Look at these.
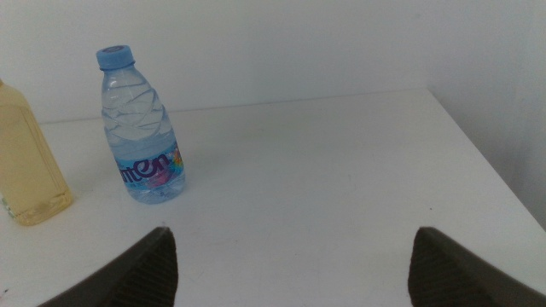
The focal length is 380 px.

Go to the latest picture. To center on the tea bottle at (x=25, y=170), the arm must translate left.
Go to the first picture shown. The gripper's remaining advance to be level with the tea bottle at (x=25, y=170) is 26.1 centimetres.
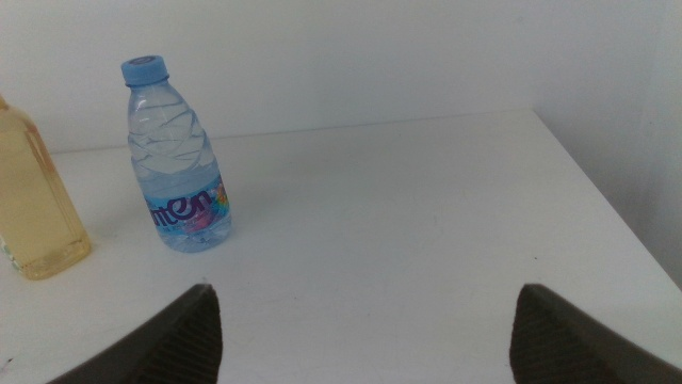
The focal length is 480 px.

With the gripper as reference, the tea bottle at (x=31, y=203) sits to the left.
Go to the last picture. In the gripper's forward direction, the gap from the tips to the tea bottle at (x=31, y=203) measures 26.3 centimetres.
